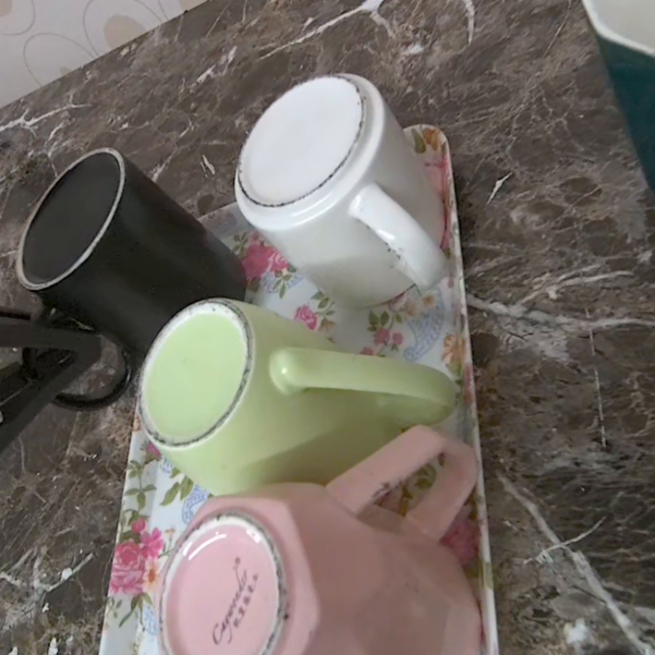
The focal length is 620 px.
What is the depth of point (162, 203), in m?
0.326
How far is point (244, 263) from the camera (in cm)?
40.4
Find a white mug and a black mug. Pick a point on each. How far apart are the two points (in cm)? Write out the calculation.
White mug: at (334, 187), depth ~ 26.8 cm
Black mug: at (118, 260), depth ~ 30.7 cm
Gap across the image ~ 10.8 cm
Depth gap = 30.7 - 26.8 = 3.9 cm
Distance = sqrt(gap across the image**2 + depth gap**2) = sqrt(10.8**2 + 3.9**2) = 11.5 cm
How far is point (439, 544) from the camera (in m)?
0.245
